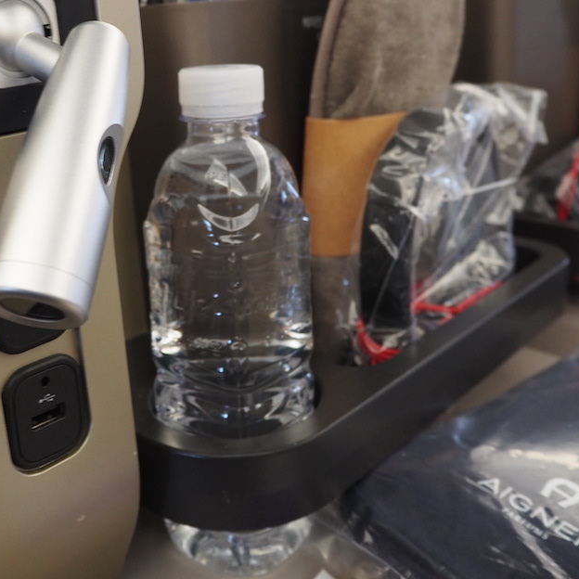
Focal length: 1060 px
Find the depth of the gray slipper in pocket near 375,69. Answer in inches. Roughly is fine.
18 in.

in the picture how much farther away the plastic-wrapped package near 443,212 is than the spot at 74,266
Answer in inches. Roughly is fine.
8 in.

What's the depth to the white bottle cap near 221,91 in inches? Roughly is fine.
16 in.

